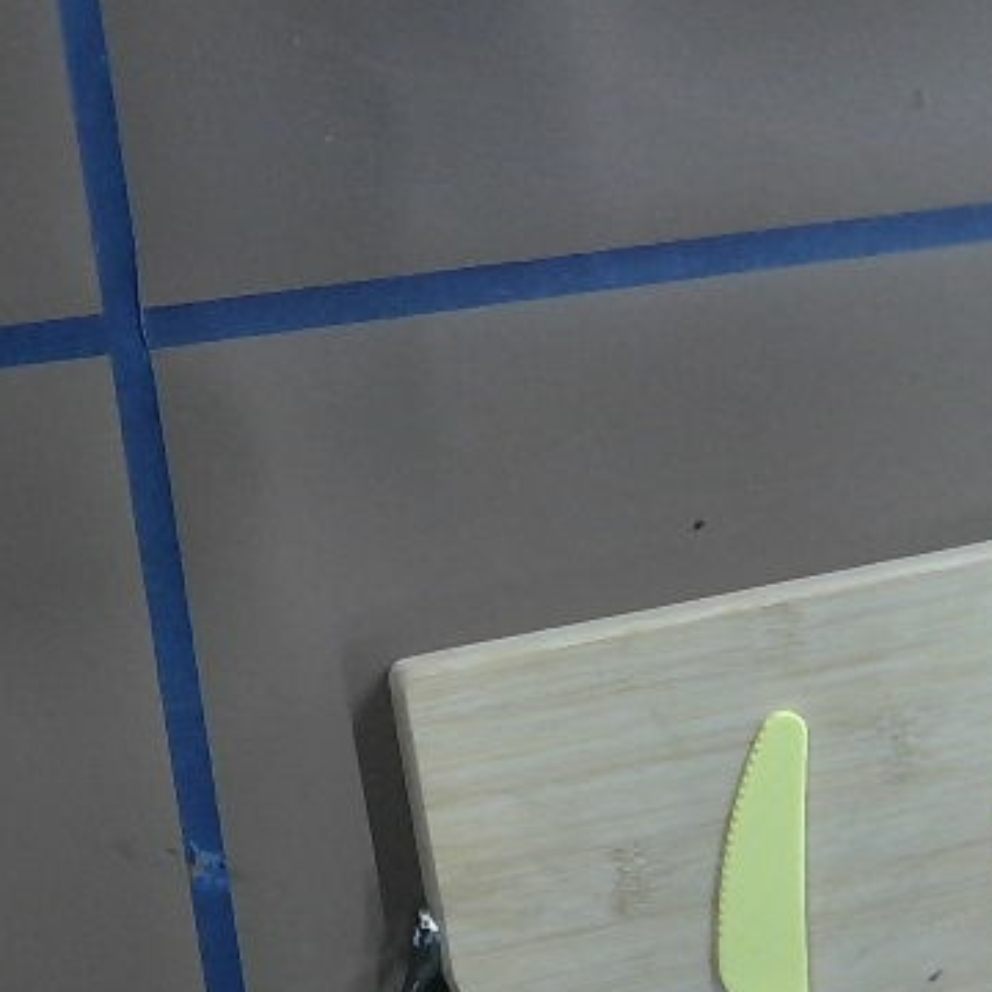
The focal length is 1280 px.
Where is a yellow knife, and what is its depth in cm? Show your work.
Position in the image: (761, 927)
Edge pixels: (720, 971), (808, 966)
Size in the image = sqrt((808 - 720)^2 + (971 - 966)^2) = 88 px
Physical size ≈ 2.3 cm
Depth = focal length * physical size / size in the image = 1280 * 2.3 / 88 = 33.5 cm
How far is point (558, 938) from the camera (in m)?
0.32
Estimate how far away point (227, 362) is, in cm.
31.4
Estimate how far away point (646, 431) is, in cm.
32.6
